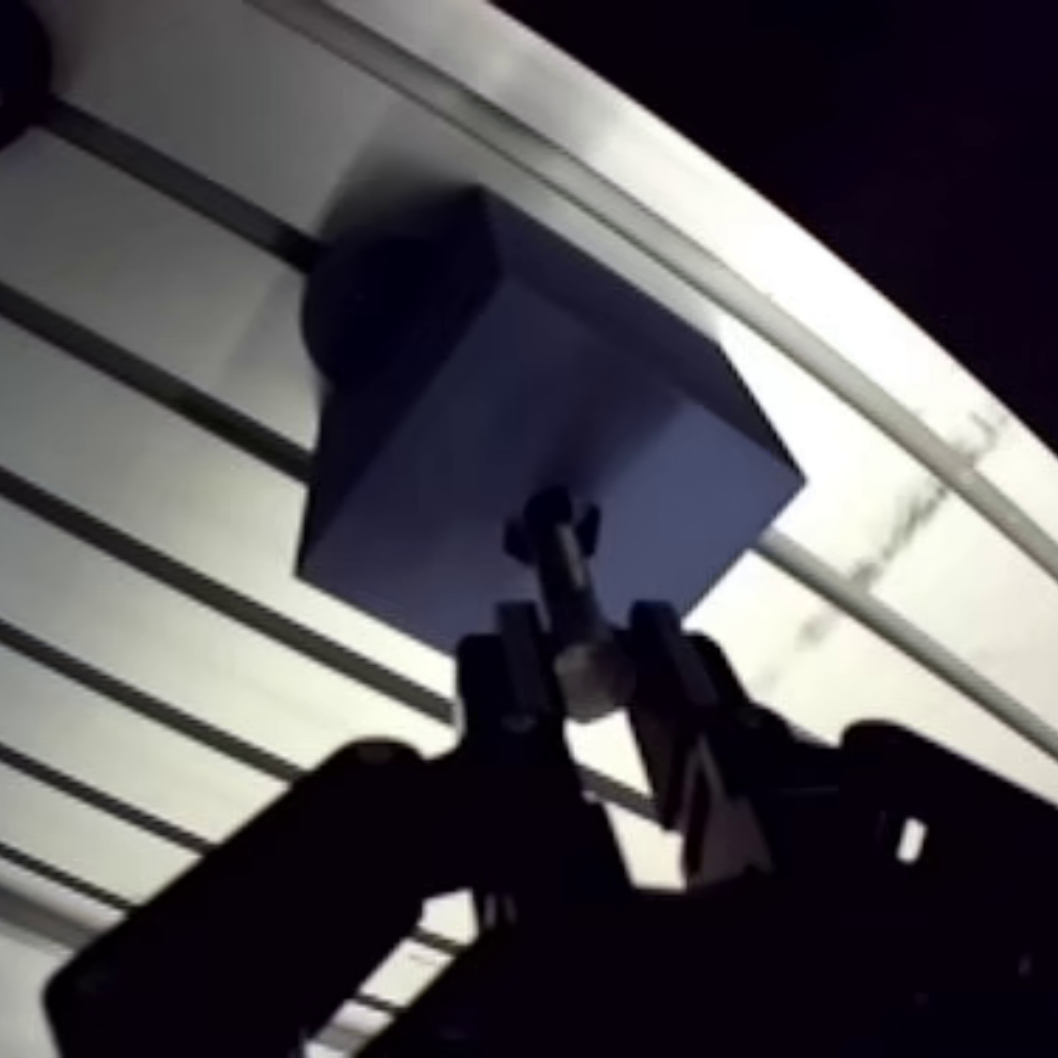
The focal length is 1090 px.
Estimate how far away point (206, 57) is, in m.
0.225
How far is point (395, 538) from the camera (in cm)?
20.9
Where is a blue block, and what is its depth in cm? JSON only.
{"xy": [521, 381], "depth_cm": 19.1}
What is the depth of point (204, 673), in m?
0.320
